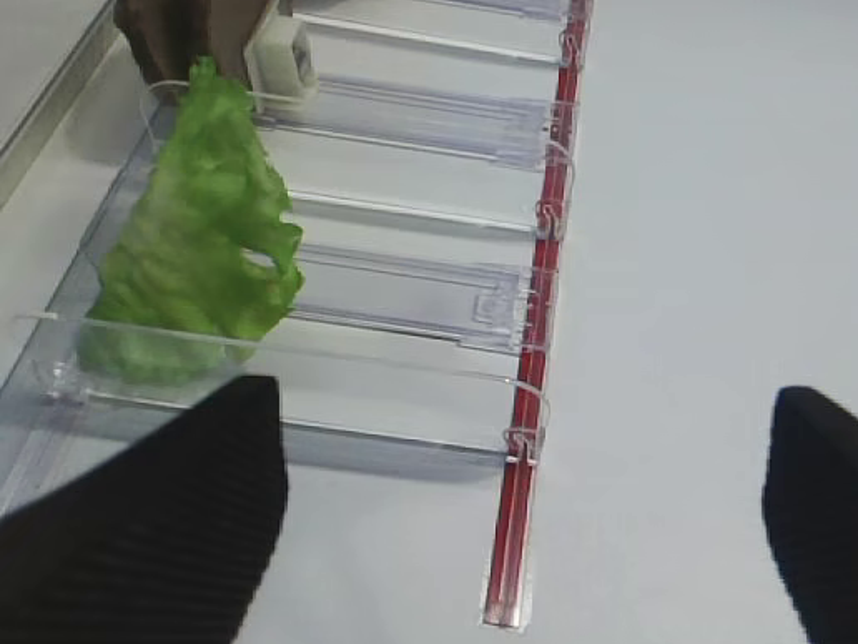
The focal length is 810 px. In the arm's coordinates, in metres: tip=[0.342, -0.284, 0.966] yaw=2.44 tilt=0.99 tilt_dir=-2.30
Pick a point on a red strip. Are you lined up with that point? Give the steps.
Red strip: at (511, 528)
Going straight down, the gripper lands at: (508, 640)
Gap right in the picture ≈ 0.000 m
Gap up in the picture ≈ 0.035 m
Picture right, in the arm's axes = (cos(yaw), sin(yaw)) = (cos(2.44), sin(2.44)) = (-0.764, 0.645)
Picture up, in the arm's axes = (-sin(yaw), cos(yaw)) = (-0.645, -0.764)
Move = gap right × picture right + gap up × picture up = 0.000 × (-0.764, 0.645) + 0.035 × (-0.645, -0.764) = (-0.023, -0.027) m
Target = tip + move = (0.342, -0.284) + (-0.023, -0.027) = (0.319, -0.311) m
Length of the move = √((-0.023)² + (-0.027)²) = 0.035 m
Lined up (within 0.02 m)? 0.035 ≥ 0.02, so no
